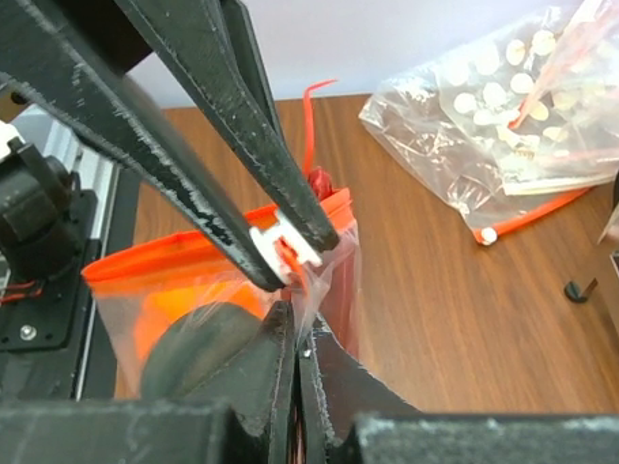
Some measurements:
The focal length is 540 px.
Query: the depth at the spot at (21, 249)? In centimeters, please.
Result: 47.3
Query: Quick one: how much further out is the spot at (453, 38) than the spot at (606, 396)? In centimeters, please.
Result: 26.3
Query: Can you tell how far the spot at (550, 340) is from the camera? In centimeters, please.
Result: 48.9
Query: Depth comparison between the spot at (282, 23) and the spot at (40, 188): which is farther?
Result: spot at (282, 23)
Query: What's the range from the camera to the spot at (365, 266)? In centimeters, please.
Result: 54.6
